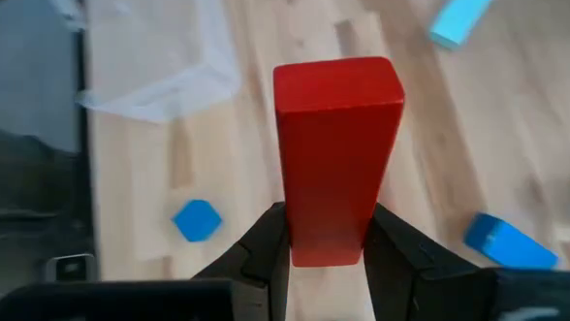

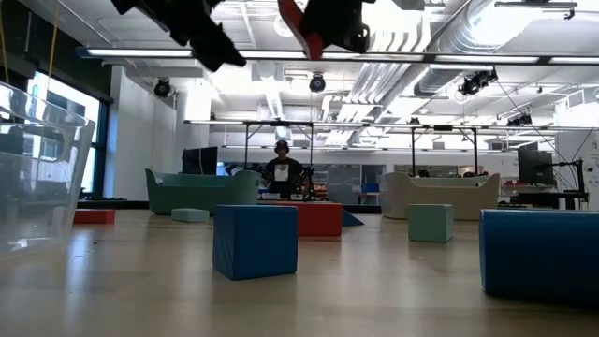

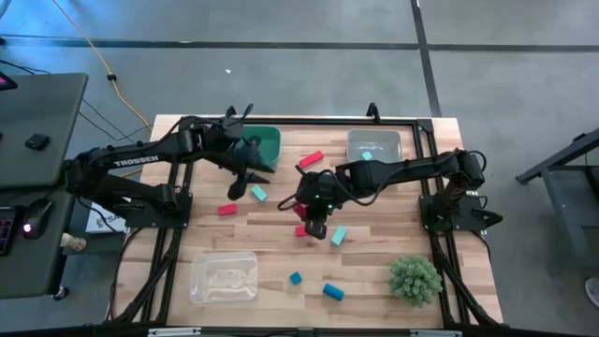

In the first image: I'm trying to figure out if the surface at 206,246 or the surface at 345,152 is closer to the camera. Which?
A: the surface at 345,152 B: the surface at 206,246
A
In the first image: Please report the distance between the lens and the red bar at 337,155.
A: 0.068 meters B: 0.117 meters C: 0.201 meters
A
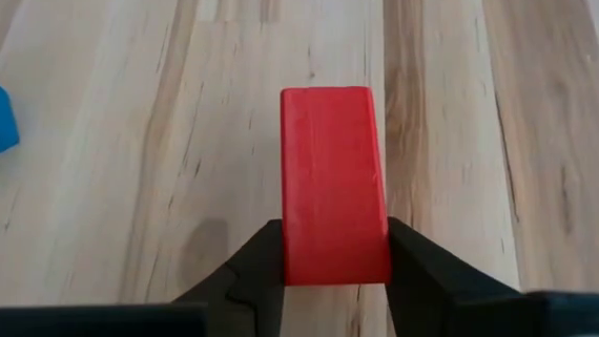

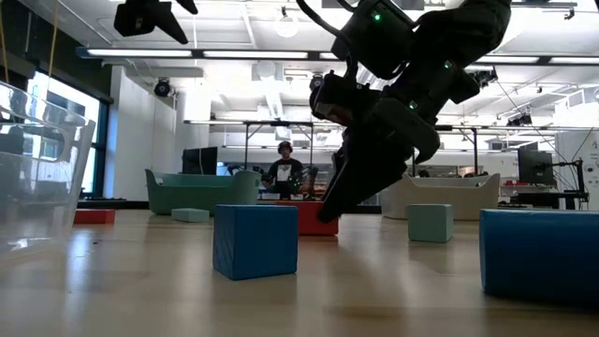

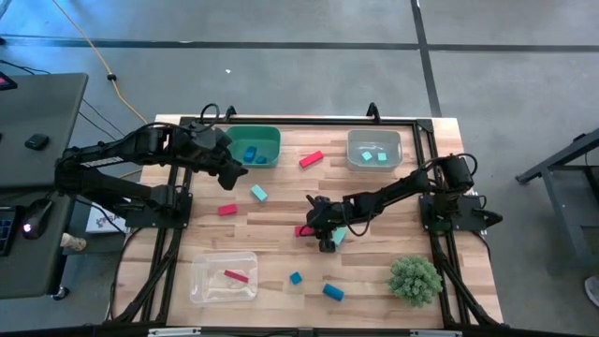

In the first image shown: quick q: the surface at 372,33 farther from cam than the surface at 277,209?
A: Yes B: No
A
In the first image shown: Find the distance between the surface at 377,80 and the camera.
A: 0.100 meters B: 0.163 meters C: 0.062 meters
C
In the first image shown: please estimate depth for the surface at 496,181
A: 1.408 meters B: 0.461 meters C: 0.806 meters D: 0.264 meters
D
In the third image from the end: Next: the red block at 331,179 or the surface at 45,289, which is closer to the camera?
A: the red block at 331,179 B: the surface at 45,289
A
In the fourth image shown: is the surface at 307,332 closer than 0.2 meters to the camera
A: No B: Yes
B
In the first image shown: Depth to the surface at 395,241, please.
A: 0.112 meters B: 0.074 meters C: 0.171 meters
B
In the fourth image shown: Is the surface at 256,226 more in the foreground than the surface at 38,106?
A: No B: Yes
B
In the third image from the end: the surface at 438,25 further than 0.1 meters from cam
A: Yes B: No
A
